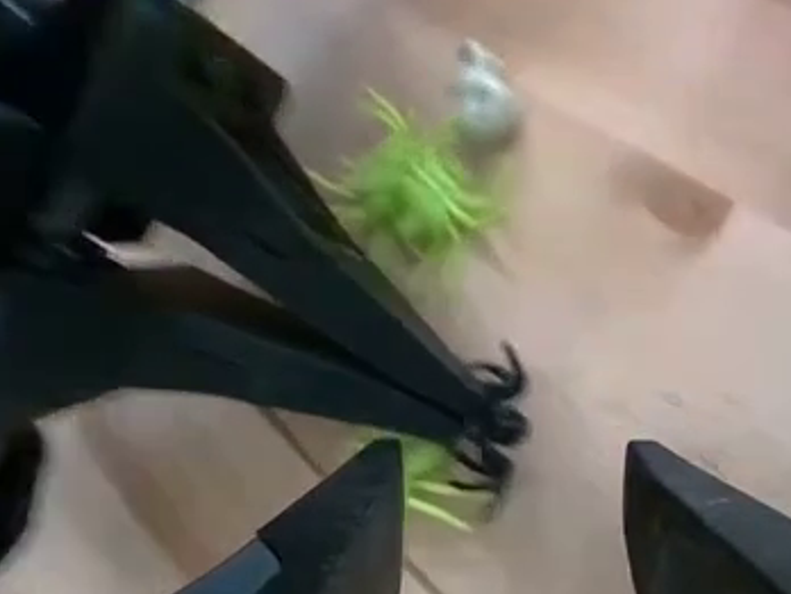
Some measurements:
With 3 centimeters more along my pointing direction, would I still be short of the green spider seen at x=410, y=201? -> yes
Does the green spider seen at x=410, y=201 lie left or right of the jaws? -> left
